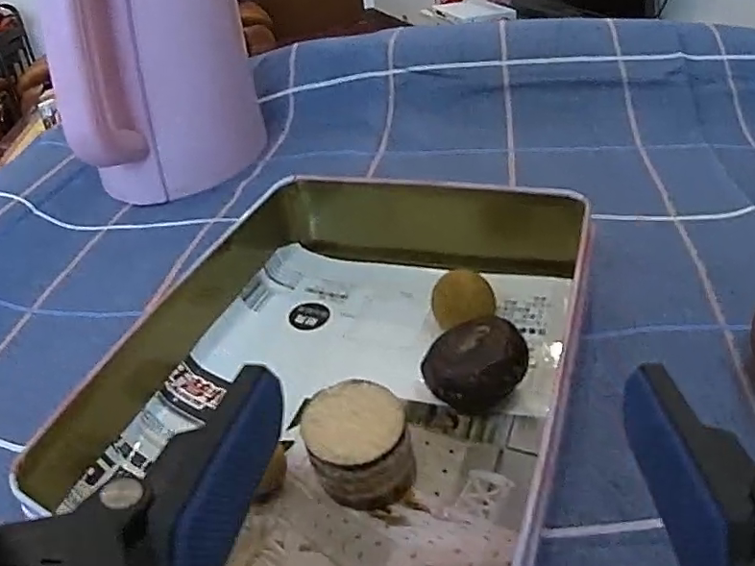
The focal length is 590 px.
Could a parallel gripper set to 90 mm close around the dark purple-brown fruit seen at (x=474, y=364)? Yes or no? Yes
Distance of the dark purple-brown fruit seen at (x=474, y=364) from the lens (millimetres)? 196 mm or so.
